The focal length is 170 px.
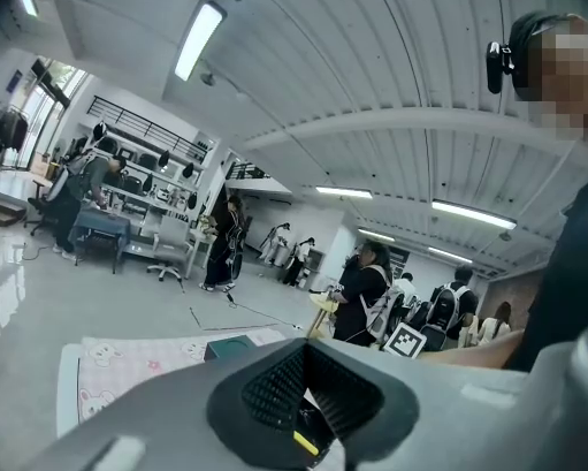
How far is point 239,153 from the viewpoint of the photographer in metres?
3.37

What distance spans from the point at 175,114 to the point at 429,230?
5762 millimetres

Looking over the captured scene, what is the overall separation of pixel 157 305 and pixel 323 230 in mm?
3918

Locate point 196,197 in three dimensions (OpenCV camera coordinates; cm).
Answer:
(-156.9, -63.0, 262.5)

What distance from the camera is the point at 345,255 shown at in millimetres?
4930

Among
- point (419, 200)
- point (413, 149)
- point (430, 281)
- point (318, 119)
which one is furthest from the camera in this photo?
point (430, 281)

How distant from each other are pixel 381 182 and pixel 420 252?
2.96m

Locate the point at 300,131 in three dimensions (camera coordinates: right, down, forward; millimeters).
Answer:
(84, -1416, 2230)

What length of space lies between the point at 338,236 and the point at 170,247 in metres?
3.78

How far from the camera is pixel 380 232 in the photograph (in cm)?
458.8

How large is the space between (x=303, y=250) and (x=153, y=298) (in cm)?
348.2

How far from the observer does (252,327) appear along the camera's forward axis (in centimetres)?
199.8

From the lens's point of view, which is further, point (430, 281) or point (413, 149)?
point (430, 281)

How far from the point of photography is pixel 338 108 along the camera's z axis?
1.77m

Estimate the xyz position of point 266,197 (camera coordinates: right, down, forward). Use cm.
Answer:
(-91.4, -126.3, 575.2)

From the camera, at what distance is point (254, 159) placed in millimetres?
3612

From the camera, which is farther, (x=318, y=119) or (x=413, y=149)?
(x=318, y=119)

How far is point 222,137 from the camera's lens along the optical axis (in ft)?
10.04

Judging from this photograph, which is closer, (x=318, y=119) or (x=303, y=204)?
(x=318, y=119)

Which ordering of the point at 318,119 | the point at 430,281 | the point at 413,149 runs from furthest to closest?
the point at 430,281, the point at 318,119, the point at 413,149

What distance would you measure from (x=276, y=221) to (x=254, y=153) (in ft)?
7.40

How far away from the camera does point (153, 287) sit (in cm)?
182.1

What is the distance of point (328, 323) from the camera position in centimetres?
276.0
